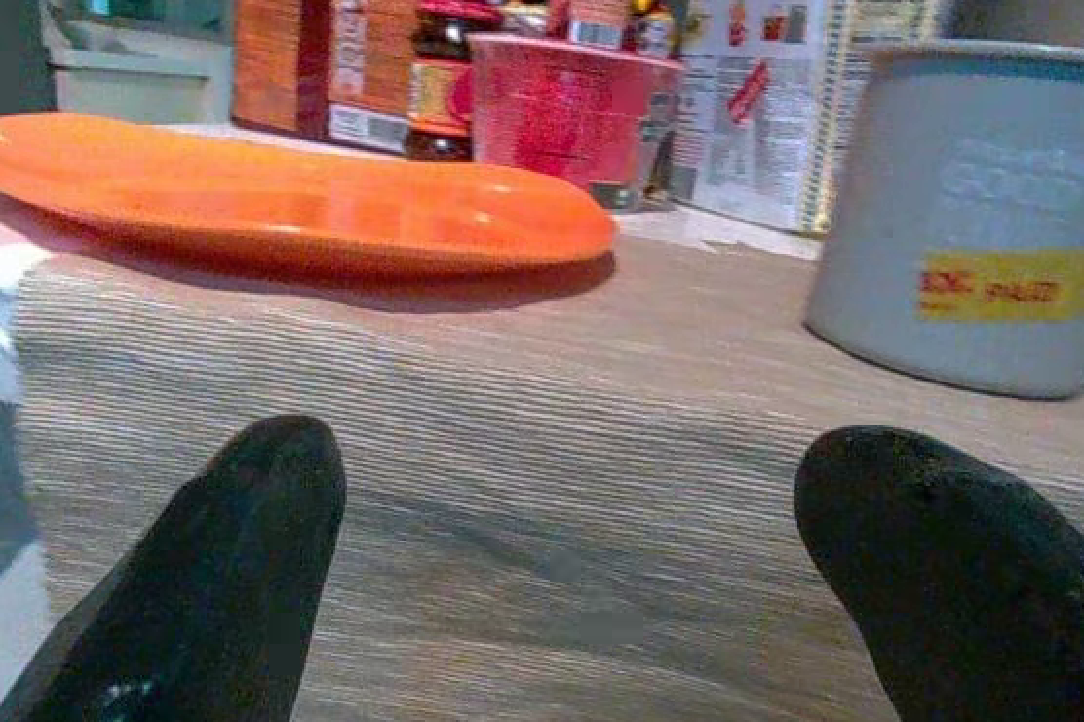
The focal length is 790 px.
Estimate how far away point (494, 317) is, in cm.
20.3
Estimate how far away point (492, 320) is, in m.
0.200
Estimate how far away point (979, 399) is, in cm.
19.3
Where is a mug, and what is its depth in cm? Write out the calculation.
Location: (987, 211)
Edge pixels: (948, 383), (1036, 46)
Apparent size = √((1036 − 948)² + (383 − 46)²) = 348 px
Real size ≈ 8.0 cm
Depth = focal length × real size ÷ apparent size = 790 × 8.0 ÷ 348 = 18.2 cm
